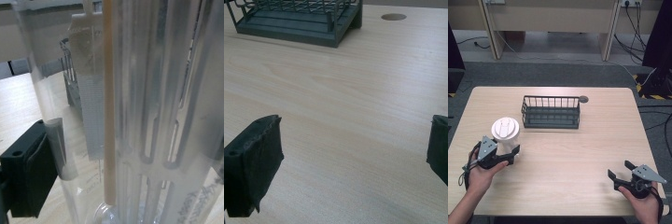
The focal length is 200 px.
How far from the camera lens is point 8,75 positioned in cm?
199.6

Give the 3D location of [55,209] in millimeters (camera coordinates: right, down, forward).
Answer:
(-50, 87, 182)

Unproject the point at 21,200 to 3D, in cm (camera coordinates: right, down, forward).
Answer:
(-3.0, 3.0, 6.9)

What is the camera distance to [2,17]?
1284mm

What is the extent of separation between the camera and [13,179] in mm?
67

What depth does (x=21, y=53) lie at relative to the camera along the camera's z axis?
1453mm

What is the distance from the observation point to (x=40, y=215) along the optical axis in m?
0.178

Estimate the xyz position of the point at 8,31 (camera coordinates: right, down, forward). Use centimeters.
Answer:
(-67.6, -52.6, 134.0)

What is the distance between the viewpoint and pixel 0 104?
1.105ft

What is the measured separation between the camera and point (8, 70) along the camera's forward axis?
6.847 feet

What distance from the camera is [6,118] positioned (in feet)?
0.987

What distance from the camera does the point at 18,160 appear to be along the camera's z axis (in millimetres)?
65
